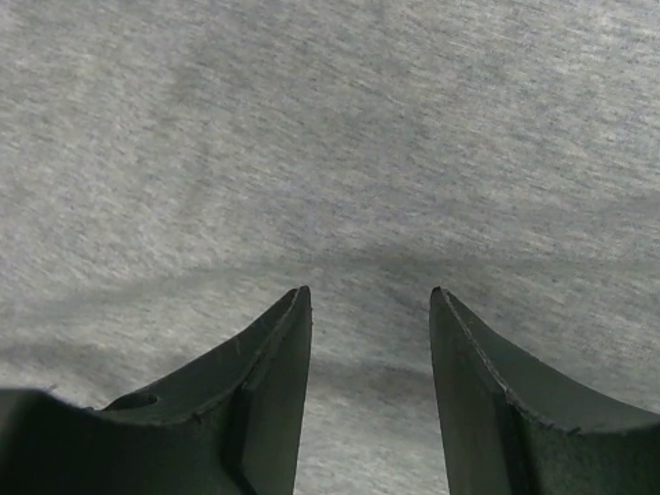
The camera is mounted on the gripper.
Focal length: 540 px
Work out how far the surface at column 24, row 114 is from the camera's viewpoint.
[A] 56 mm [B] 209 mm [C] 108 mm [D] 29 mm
B

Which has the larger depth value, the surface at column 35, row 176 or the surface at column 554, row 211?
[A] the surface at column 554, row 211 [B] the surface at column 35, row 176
B

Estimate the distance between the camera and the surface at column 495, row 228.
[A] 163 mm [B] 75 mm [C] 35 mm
A

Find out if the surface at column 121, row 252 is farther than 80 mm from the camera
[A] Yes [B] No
A

